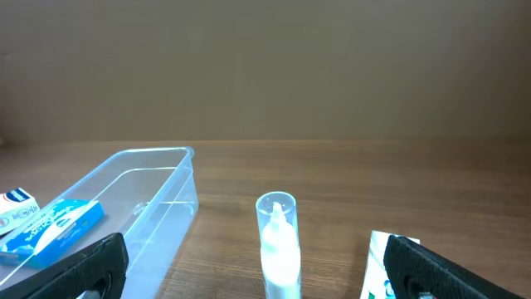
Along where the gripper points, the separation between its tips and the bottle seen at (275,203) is 3.5 inches.
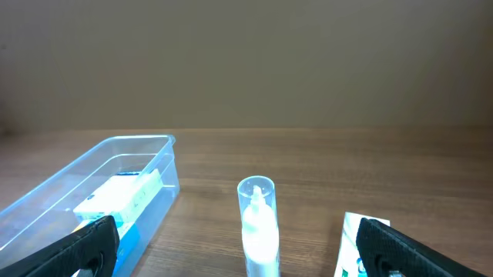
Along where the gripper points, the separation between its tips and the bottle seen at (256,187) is 3.5 inches.
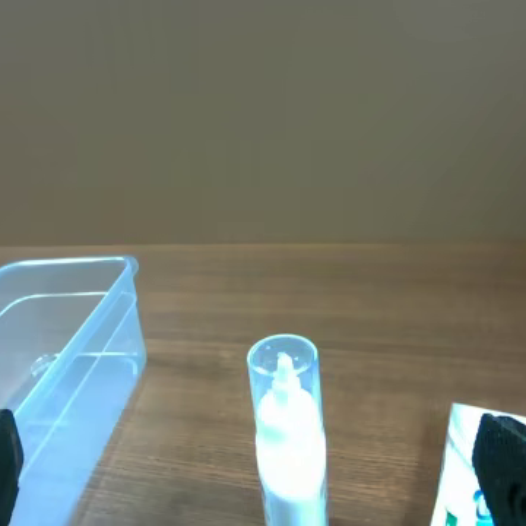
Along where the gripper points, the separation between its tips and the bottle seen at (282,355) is 3.5 inches.
